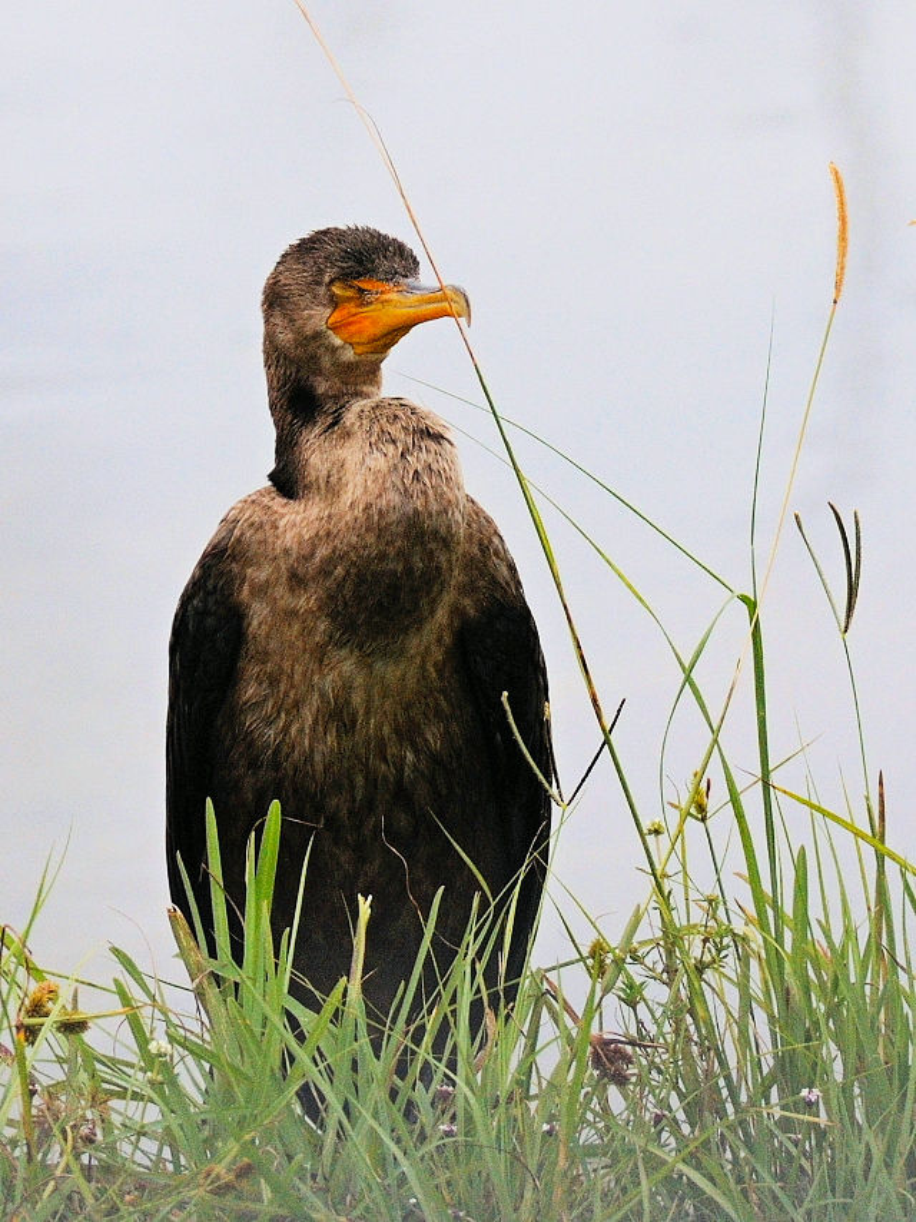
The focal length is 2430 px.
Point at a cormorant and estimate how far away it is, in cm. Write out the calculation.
Position in the image: (361, 650)
Edges: (338, 232), (378, 1010)
Size in the image = √((378 − 338)² + (1010 − 232)²) = 779 px
Physical size ≈ 47.0 cm
Distance = focal length × physical size / size in the image = 2430 × 47.0 / 779 = 146.6 cm
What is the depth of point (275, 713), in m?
1.460
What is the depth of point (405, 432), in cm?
141.9
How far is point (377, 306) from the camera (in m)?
1.429
